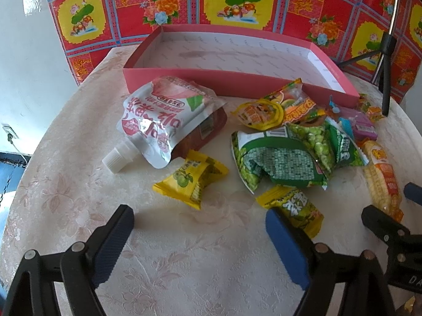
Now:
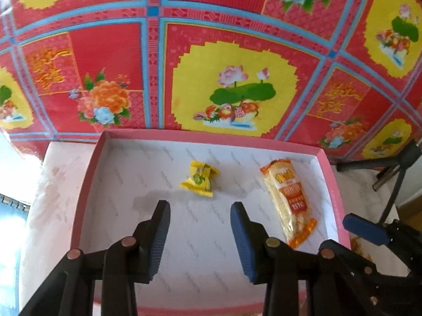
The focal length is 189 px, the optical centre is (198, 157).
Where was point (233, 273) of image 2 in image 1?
hidden
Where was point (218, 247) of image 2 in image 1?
hidden
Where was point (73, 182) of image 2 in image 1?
hidden
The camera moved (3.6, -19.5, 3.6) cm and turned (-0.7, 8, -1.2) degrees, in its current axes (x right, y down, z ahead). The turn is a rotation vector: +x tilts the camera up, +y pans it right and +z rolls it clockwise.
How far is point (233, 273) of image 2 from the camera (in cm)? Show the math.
Match in image 1: hidden, so can't triangulate
Depth by eye: about 16.8 cm
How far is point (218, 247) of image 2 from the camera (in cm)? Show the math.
Match in image 1: hidden, so can't triangulate
Depth by eye: about 18.4 cm
